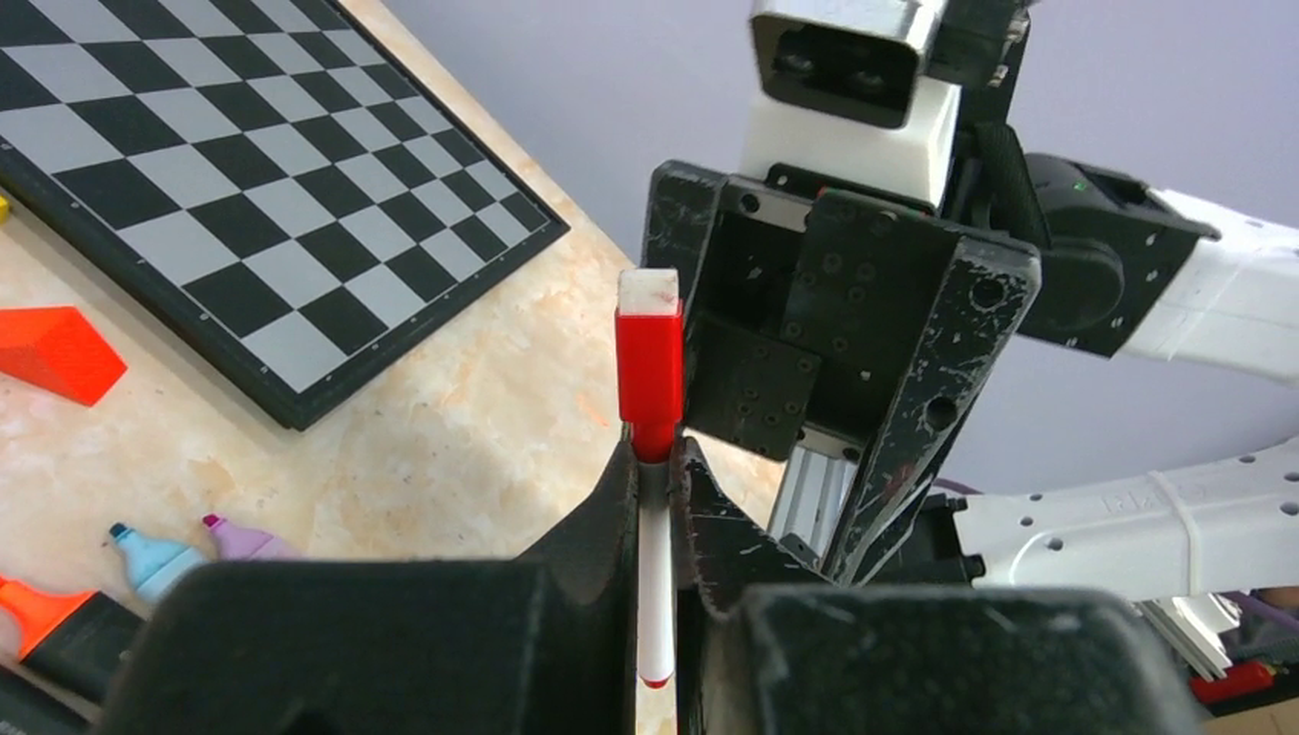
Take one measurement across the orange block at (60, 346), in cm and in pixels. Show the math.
Actual size ≈ 3.3 cm
Edges: (44, 388), (75, 308)
Size in the image = sqrt((75 - 44)^2 + (388 - 308)^2) = 86 px
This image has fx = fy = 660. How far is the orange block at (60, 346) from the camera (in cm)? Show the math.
Distance = focal length * actual size / size in the image = 660 * 3.3 / 86 = 25.3 cm
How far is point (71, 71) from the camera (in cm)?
33.1
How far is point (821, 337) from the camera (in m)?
0.204
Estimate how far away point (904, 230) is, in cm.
17.7
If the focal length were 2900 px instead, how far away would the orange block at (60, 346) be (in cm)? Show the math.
Distance = focal length * actual size / size in the image = 2900 * 3.3 / 86 = 111.3 cm
